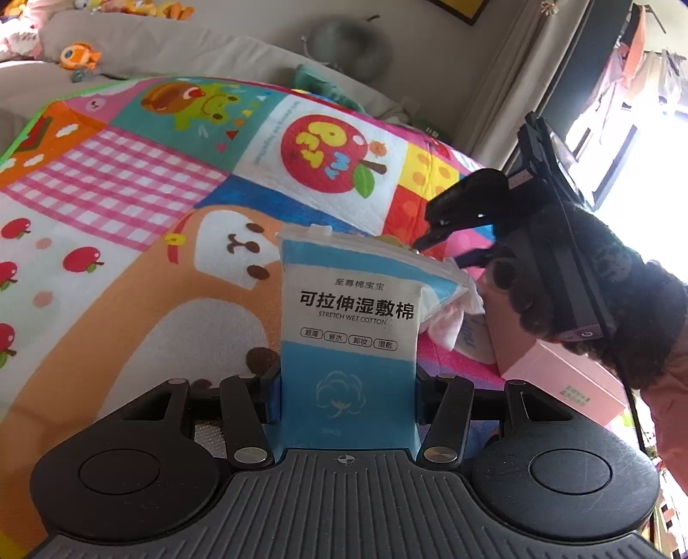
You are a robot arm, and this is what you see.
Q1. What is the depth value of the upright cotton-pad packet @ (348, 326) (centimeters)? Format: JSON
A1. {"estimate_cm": 10.9}

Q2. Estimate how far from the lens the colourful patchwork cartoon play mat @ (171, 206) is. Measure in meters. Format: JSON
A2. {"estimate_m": 0.245}

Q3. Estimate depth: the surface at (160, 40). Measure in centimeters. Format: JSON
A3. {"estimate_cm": 77.2}

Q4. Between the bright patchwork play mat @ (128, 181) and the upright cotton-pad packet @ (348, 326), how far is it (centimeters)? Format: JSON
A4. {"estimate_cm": 28.0}

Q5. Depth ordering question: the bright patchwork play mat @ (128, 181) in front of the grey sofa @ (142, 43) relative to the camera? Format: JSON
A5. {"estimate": true}

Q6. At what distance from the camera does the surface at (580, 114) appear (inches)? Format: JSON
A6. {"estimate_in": 32.7}

